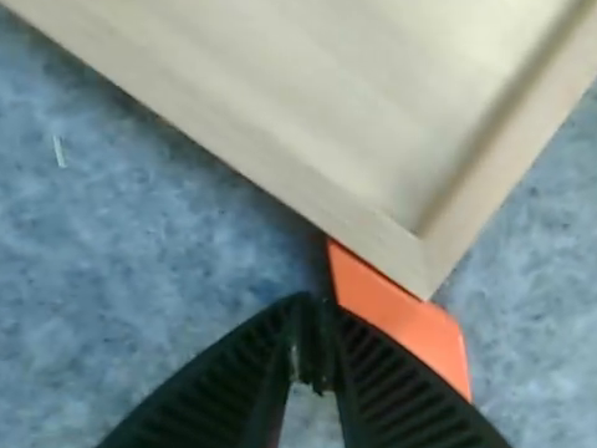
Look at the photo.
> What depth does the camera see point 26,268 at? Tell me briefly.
It's roughly 12.0 cm from the lens.
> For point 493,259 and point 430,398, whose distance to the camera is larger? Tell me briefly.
It's point 493,259.
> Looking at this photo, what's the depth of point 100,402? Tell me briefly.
Depth: 12.6 cm.
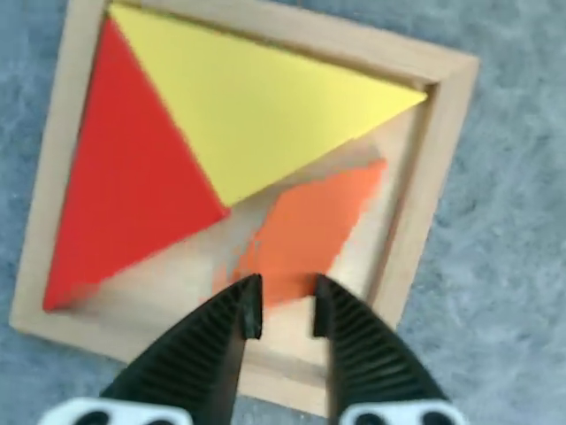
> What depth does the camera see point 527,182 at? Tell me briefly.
It's roughly 12.7 cm from the lens.
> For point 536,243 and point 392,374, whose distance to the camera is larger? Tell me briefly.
It's point 536,243.
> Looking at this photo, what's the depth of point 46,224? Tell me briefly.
Depth: 12.5 cm.
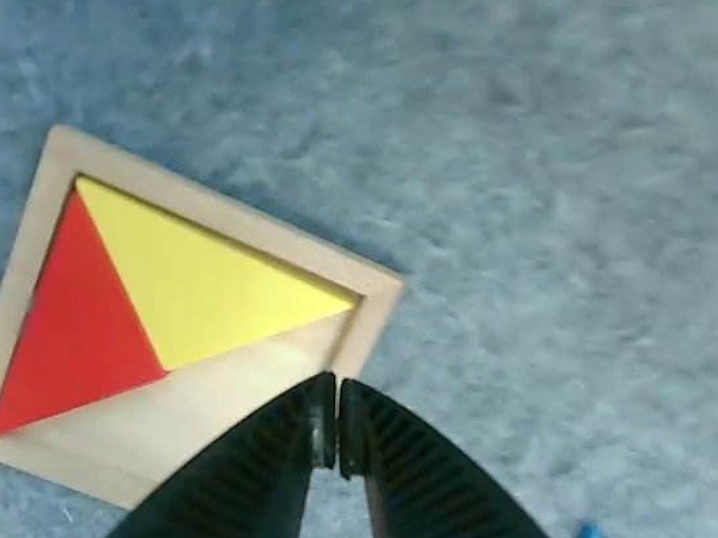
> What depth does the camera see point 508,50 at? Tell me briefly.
It's roughly 18.9 cm from the lens.
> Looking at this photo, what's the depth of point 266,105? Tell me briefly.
Depth: 19.3 cm.
